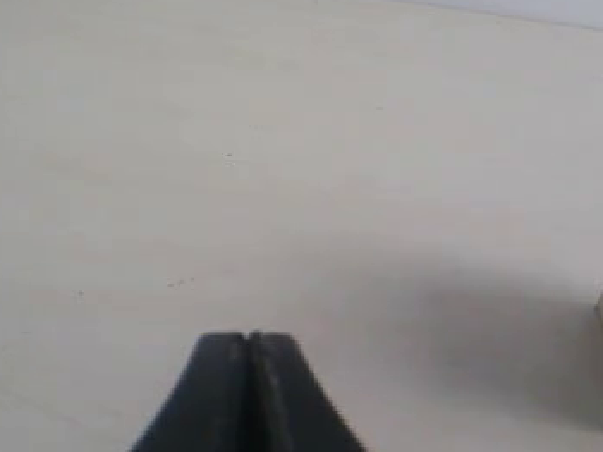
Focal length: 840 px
Prompt: Roughly how far is the spot at pixel (193, 148) from the spot at pixel (282, 248) in the actual scene? No need to be exact. Write numbers in words.
Response: nine centimetres

Prompt: Roughly how far is the spot at pixel (225, 35) from the spot at pixel (229, 103) in the actual scene? No need to be exact. Write numbers in words.
Response: nine centimetres

Prompt: Roughly how far is the spot at pixel (100, 121) from the spot at pixel (219, 62) in the actual scene? No need to be exact. Write numbers in words.
Response: eleven centimetres

Prompt: Estimate how far from the lens the spot at pixel (225, 35) is. No need to be exact. Write numbers in words.
Response: fifty-eight centimetres

